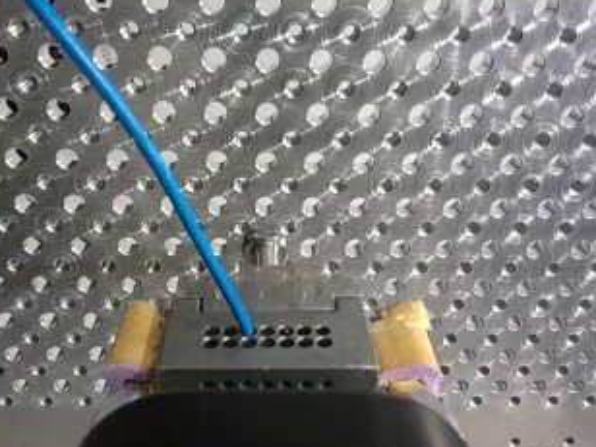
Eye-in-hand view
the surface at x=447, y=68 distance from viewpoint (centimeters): 22
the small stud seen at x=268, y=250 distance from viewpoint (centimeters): 25
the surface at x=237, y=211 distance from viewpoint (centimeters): 25
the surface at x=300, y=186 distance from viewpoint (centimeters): 24
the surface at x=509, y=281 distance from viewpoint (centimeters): 27
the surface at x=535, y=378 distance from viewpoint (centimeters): 30
